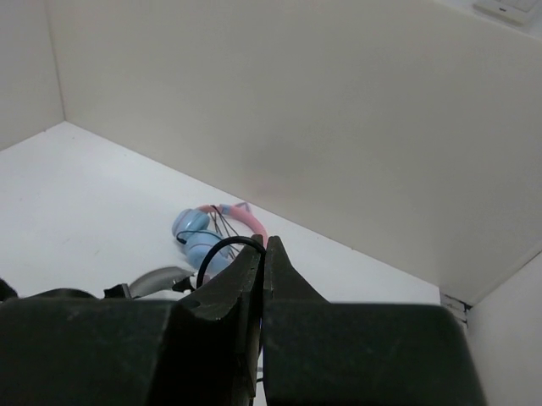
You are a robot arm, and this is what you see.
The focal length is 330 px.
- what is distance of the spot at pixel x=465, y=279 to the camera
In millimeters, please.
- Its depth is about 788 millimeters.
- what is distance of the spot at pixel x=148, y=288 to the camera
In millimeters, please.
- Its depth is about 594 millimeters.
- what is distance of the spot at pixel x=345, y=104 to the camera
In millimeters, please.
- Its depth is about 636 millimeters.
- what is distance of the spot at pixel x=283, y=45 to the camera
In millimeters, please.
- Its depth is about 609 millimeters.
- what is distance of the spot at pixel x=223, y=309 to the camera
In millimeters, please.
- Its depth is about 69 millimeters.
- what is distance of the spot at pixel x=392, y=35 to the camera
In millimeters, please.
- Its depth is about 542 millimeters.
